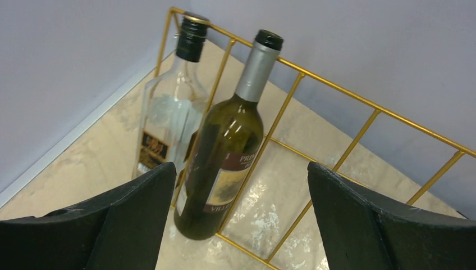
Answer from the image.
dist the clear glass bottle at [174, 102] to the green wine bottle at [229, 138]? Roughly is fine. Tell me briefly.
approx 77mm

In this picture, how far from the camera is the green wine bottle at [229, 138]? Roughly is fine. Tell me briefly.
The green wine bottle at [229, 138] sits about 265mm away.

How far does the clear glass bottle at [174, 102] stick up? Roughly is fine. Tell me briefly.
It stands 230mm high.

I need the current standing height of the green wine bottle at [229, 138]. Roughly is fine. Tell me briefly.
It's 236mm tall.

